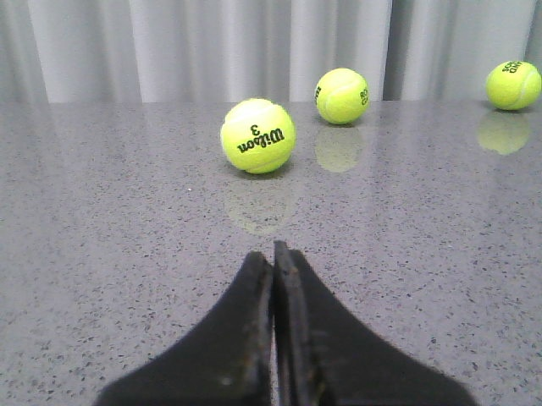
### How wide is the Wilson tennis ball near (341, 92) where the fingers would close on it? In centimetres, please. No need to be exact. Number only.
6

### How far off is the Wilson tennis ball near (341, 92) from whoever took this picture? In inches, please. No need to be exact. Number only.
20

